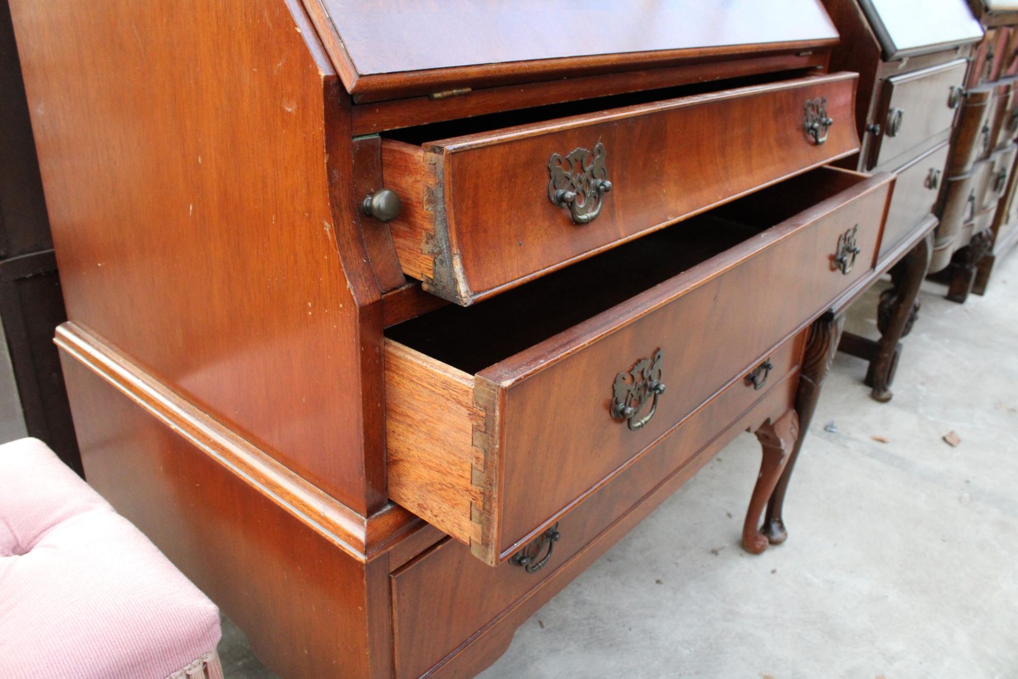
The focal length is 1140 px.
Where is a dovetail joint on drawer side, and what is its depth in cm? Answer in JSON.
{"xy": [484, 475], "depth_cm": 98.3}
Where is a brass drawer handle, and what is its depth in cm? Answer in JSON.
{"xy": [579, 182], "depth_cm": 107.5}
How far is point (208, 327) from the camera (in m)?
1.19
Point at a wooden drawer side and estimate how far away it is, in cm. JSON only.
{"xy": [440, 443], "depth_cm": 102.5}
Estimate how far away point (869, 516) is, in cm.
218.7
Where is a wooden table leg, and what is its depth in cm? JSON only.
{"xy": [804, 408], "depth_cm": 185.7}
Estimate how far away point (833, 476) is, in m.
2.33
